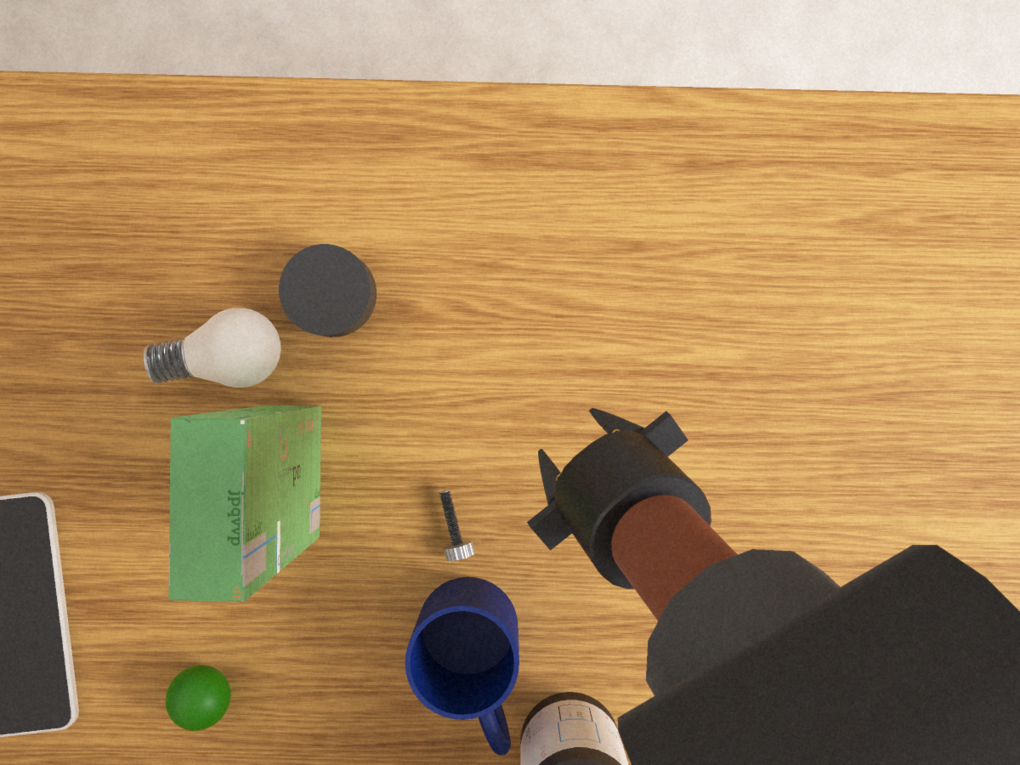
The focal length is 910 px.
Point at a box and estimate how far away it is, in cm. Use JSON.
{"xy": [241, 498], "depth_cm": 42.8}
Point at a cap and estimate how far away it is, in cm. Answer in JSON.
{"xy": [327, 291], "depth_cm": 57.0}
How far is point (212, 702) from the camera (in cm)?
56.6
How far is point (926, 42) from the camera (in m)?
1.268
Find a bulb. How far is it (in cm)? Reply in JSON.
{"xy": [219, 351], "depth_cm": 54.9}
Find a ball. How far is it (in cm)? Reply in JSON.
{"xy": [198, 698], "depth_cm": 56.3}
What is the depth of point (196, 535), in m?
0.428
